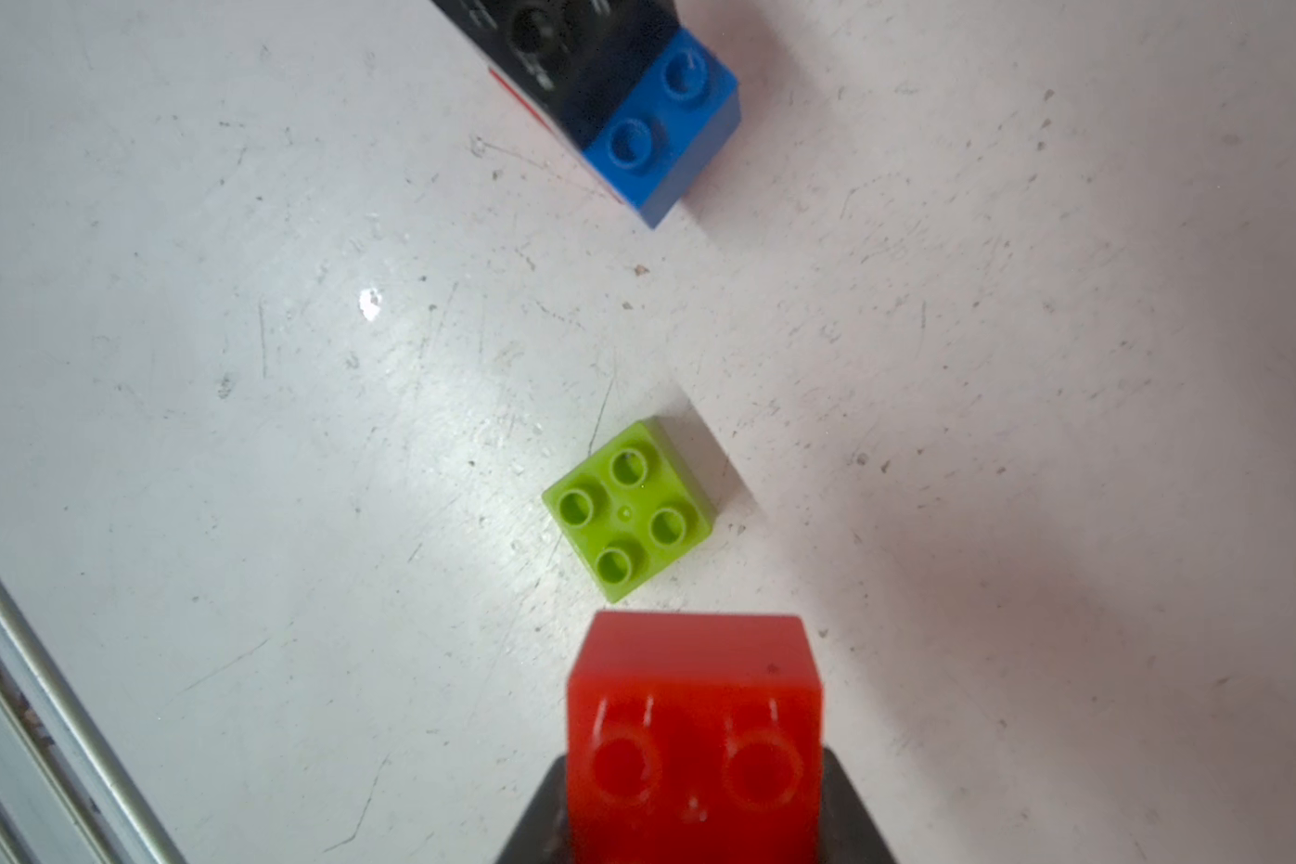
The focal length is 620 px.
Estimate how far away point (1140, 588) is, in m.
0.162
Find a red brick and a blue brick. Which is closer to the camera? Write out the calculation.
Red brick: at (693, 741), depth ≈ 8.0 cm
Blue brick: at (667, 125), depth ≈ 12.9 cm
Comparison: 8.0 < 12.9
Closer to the camera: red brick
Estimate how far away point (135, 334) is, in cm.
18.9
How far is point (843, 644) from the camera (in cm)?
17.1
